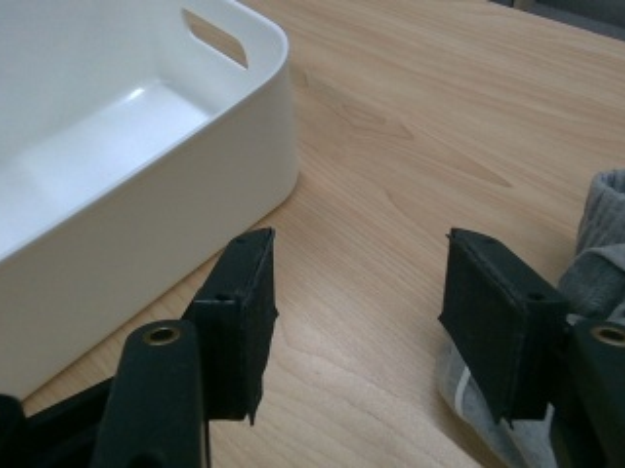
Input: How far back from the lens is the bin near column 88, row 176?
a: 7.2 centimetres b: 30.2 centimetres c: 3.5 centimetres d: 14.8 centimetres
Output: b
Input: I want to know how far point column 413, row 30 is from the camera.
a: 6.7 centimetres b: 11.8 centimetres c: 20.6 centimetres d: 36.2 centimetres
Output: d
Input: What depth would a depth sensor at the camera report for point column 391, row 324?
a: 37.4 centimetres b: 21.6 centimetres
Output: b
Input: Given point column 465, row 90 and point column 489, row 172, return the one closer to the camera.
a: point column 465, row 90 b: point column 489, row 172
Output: b
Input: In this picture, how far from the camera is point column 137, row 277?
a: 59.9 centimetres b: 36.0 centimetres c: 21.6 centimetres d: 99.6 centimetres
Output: c
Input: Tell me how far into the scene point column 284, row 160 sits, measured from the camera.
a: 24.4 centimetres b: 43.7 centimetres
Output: a
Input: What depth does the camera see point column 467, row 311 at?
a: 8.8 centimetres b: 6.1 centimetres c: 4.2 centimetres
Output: a
